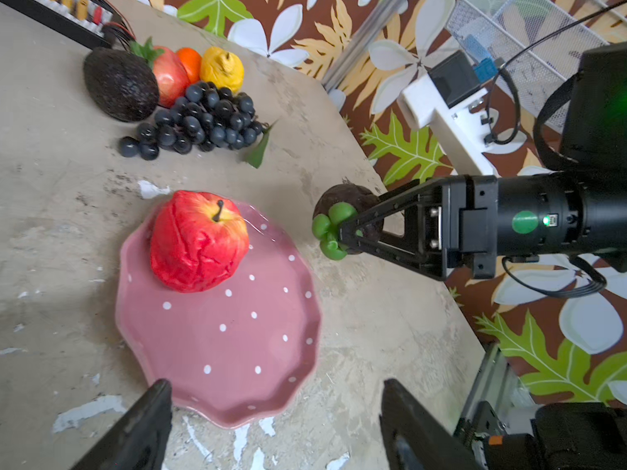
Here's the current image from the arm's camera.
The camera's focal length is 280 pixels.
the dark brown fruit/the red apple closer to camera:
the red apple
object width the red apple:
7 centimetres
